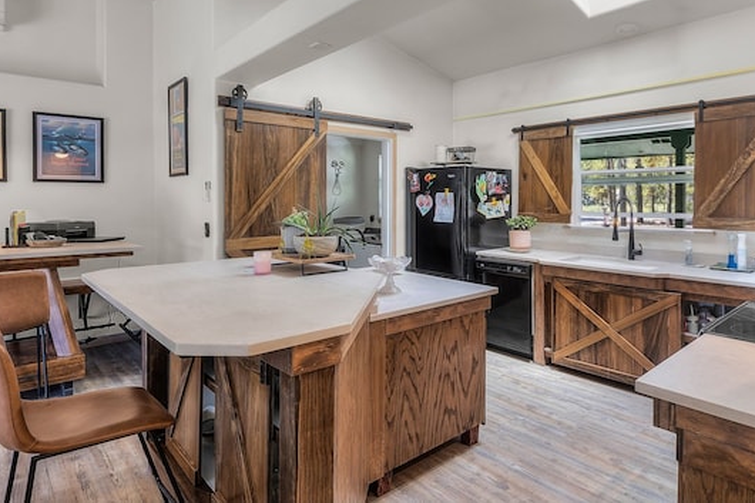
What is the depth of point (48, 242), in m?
3.390
